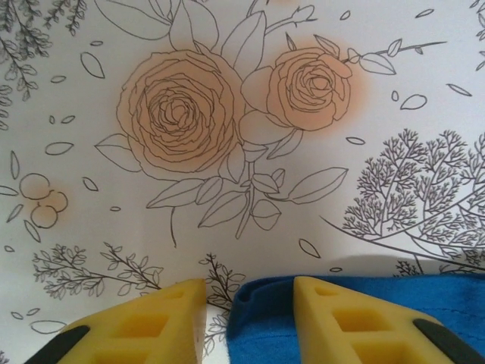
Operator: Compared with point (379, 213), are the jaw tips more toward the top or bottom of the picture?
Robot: bottom
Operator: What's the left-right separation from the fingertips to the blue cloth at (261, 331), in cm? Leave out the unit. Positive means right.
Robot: +0.4
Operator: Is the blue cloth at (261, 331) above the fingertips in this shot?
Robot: no
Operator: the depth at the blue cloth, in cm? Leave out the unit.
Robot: 9.4
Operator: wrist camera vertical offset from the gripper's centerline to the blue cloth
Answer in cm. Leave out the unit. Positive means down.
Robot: +1.3
